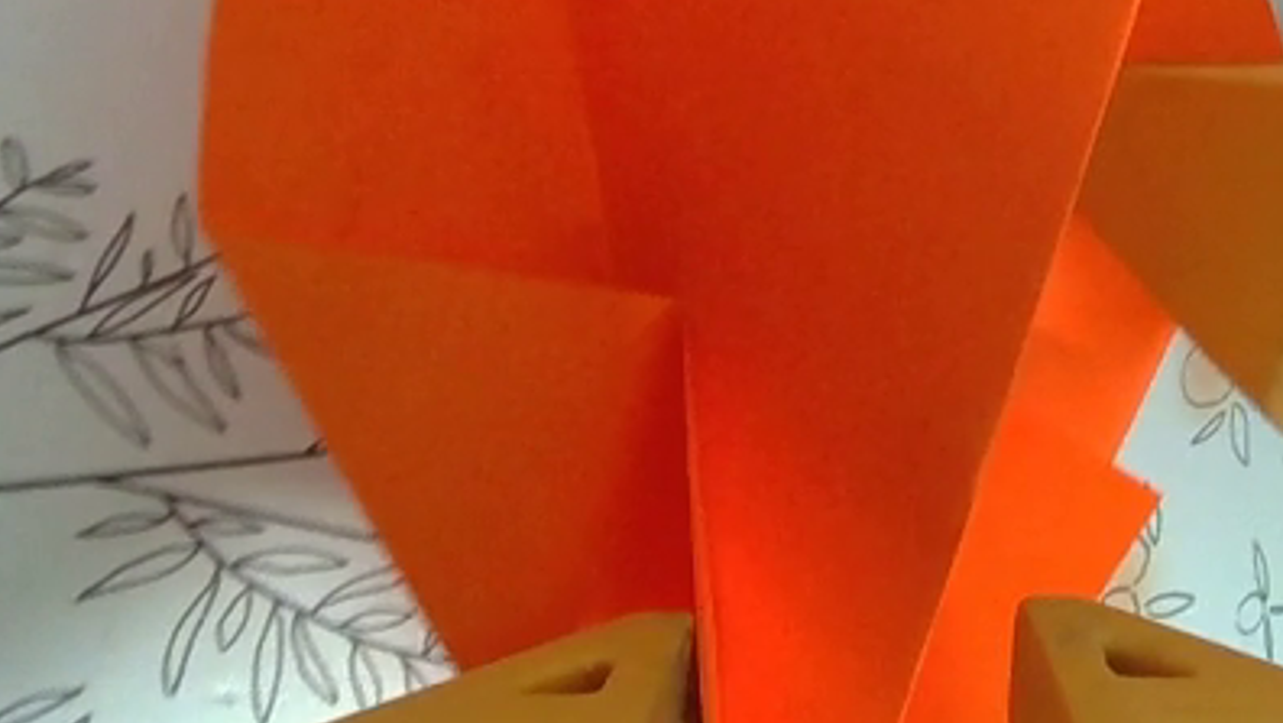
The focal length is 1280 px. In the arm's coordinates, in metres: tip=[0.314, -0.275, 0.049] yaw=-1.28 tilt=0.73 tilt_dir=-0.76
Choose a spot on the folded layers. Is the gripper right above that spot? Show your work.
Folded layers: pixel (814, 63)
Spot straight below the gripper: (824, 646)
Offset right in the image ≈ 0.002 m
Offset up in the image ≈ 0.044 m
Image right, in the arm's axes = (cos(yaw), sin(yaw)) = (cos(-1.28), sin(-1.28)) = (0.287, -0.958)
Image up, in the arm's axes = (-sin(yaw), cos(yaw)) = (0.958, 0.287)
Move = offset right · image right + offset up · image up = 0.002 · (0.287, -0.958) + 0.044 · (0.958, 0.287) = (0.043, 0.011) m
Target = tip + move = (0.314, -0.275) + (0.043, 0.011) = (0.357, -0.264) m
Distance to move = √(0.043² + 0.011²) = 0.044 m
Lined up (within 0.02 m)? 0.044 ≥ 0.02, so no
